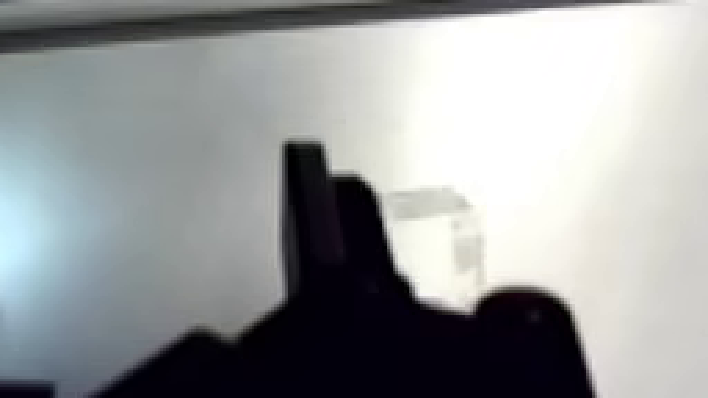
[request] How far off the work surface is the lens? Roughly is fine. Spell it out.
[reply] Fifty-four centimetres
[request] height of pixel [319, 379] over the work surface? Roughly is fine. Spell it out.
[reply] Forty-six centimetres
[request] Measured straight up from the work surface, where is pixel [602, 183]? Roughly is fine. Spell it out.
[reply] Zero centimetres
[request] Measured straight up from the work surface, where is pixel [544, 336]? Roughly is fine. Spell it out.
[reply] Forty-five centimetres
